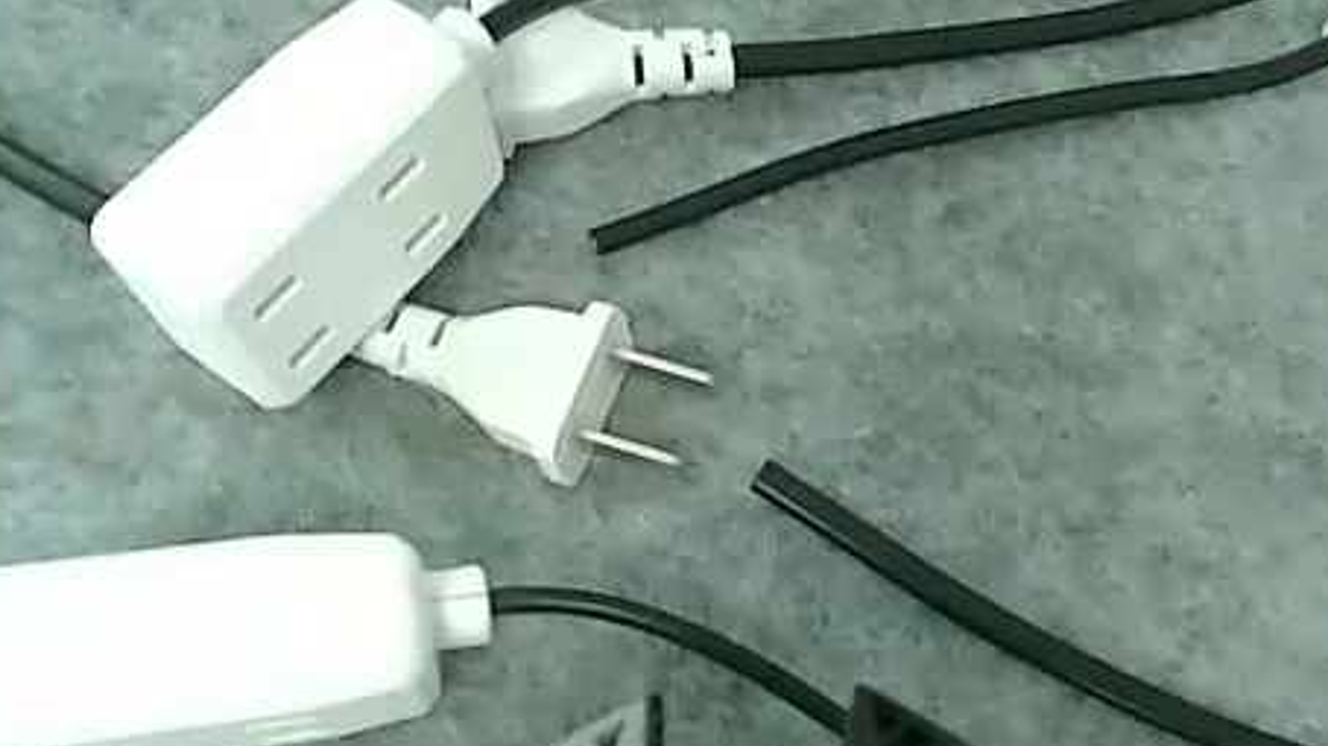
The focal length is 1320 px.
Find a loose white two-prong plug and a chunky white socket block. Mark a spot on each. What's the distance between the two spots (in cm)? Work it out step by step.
Loose white two-prong plug: at (530, 378), depth: about 18.1 cm
Chunky white socket block: at (314, 191), depth: about 16.4 cm
Offset in the image plane: about 3.2 cm
Depth offset = 18.1 - 16.4 = 1.7 cm
Straight-line distance = sqrt(offset in the image plane^2 + depth offset^2) = sqrt(3.2^2 + 1.7^2) = 3.6 cm
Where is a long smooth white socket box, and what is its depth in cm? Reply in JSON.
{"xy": [197, 656], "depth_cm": 15.0}
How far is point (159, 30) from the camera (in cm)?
20.5
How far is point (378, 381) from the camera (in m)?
0.19
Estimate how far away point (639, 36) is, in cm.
20.1
